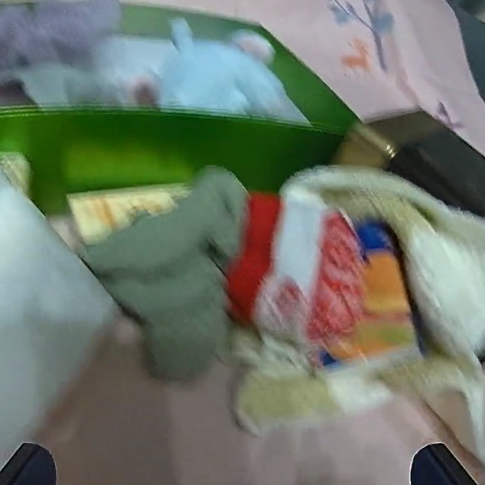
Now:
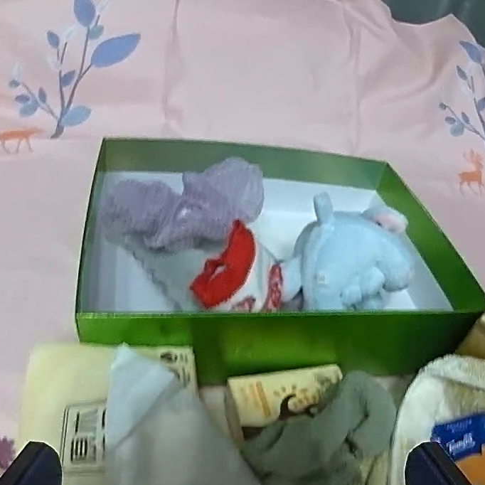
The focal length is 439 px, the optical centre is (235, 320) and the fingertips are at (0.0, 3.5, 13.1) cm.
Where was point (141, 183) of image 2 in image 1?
out of view
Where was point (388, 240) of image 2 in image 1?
[250, 62]
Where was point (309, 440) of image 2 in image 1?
[159, 234]
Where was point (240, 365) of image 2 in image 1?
[82, 181]
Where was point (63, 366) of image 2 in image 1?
out of view
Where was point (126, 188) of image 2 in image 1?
out of view
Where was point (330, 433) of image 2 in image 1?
[183, 228]
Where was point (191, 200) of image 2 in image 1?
[42, 28]
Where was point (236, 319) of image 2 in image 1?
[77, 120]
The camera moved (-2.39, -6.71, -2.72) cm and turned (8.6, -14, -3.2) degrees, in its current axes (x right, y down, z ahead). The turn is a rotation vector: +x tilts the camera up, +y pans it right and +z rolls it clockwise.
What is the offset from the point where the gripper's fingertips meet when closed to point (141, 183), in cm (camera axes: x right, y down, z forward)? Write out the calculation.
In image 1: out of view, so can't triangulate
Depth by eye ≈ 29.5 cm
Right of the camera ≈ -6.6 cm
Down from the camera ≈ -9.7 cm
From the fingertips = (right, down, depth) - fingertips = (-6.6, -9.7, 29.5) - (0.0, 3.5, 13.1) = (-6.6, -13.2, 16.4) cm
Between the fingers? no
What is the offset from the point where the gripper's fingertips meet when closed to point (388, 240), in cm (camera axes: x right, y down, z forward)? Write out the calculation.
In image 1: (250, 62)
Lens distortion: too large to triangulate
Depth by eye ≈ 27.9 cm
Right of the camera ≈ 10.3 cm
Down from the camera ≈ -5.4 cm
From the fingertips = (right, down, depth) - fingertips = (10.3, -5.4, 27.9) - (0.0, 3.5, 13.1) = (10.3, -8.9, 14.8) cm
Between the fingers? no
